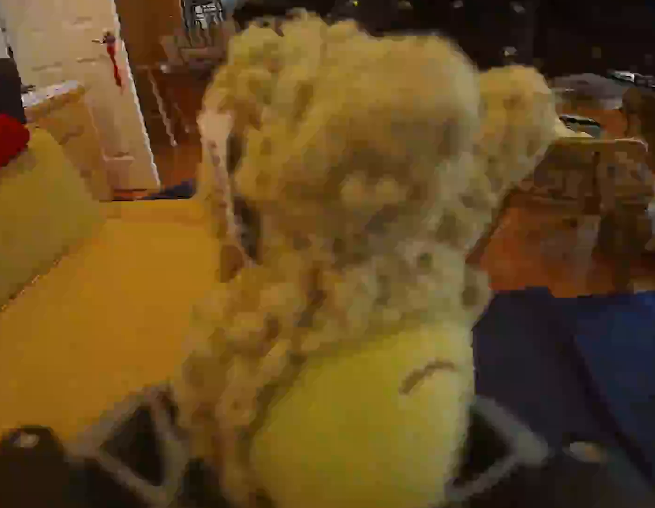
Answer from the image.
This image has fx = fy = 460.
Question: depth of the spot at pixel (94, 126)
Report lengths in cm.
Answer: Looks like 235 cm.

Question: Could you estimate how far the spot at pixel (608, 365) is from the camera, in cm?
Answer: About 123 cm from the camera.

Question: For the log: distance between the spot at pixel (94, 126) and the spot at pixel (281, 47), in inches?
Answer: Somewhere around 106 in.

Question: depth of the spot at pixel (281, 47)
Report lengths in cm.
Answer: Its depth is about 7 cm.

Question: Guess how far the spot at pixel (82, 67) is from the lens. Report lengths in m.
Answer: Estimated at 2.33 m.

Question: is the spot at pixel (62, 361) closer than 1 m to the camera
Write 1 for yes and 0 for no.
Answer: 1

